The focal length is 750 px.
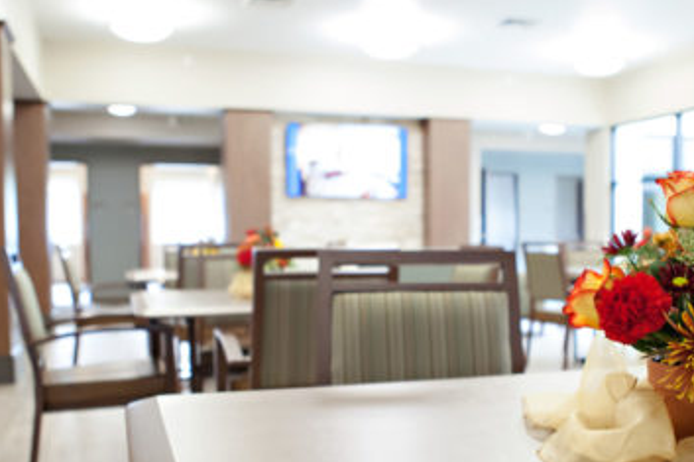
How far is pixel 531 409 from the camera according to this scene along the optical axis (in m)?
1.00

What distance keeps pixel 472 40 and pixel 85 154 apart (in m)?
7.18

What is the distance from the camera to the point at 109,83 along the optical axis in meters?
7.77

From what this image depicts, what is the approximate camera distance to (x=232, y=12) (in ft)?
21.8

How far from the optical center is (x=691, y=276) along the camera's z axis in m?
0.79

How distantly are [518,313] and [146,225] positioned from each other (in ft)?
46.9

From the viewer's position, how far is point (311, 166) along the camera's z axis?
8.33 metres

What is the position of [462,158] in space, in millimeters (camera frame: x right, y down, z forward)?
(1315, -813, 8485)

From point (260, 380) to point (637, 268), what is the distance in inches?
59.0

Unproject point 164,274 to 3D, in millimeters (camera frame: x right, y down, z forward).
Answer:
(-1364, 332, 5705)

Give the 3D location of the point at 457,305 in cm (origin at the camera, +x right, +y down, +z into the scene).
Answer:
(24, 16, 162)

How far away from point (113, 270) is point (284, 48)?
6.07m

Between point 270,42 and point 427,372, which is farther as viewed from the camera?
point 270,42

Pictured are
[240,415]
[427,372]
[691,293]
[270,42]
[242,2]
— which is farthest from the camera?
[270,42]

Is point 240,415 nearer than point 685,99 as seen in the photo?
Yes

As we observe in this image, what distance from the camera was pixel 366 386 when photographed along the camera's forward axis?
1.27 meters

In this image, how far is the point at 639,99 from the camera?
8.39 meters

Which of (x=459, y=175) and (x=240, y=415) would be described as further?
(x=459, y=175)

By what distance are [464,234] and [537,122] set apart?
5.35 feet

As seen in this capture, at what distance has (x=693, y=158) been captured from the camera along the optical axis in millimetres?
7824

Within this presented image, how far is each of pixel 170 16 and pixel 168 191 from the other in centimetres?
914

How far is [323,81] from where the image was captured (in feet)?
26.8

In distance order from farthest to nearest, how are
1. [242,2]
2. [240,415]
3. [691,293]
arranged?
[242,2], [240,415], [691,293]
